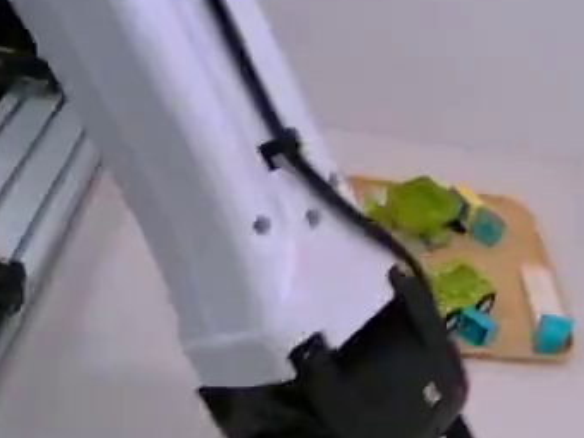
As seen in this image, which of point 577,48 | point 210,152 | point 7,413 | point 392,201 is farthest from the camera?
point 577,48

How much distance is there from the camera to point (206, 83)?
7.42 inches

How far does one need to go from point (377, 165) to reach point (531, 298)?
281 mm

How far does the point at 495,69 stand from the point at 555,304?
0.35 m

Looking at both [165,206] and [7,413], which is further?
[7,413]

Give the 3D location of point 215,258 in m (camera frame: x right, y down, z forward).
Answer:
(-0.021, 0.012, 0.198)

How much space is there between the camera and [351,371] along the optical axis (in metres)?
0.20

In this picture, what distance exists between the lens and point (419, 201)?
73.3cm

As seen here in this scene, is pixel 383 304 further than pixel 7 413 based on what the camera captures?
No

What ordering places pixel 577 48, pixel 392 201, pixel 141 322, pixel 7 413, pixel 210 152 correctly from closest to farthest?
1. pixel 210 152
2. pixel 7 413
3. pixel 141 322
4. pixel 392 201
5. pixel 577 48

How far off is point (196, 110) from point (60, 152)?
0.59 meters

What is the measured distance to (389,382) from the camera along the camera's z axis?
0.21 meters

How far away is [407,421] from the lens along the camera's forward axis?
0.21 metres

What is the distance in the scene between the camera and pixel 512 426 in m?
0.55

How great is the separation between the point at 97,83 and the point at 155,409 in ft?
1.29

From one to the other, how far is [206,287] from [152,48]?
0.07 m

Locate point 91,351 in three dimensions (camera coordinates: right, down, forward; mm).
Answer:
(-164, 111, 581)

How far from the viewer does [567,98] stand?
2.895 feet

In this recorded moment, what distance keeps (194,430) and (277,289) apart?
1.219ft

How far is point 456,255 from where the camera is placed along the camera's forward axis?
730mm

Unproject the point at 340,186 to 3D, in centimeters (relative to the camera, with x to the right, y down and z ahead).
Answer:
(1.6, -1.0, 21.6)

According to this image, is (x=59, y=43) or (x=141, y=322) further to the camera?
(x=141, y=322)

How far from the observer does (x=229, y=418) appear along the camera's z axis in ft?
0.73
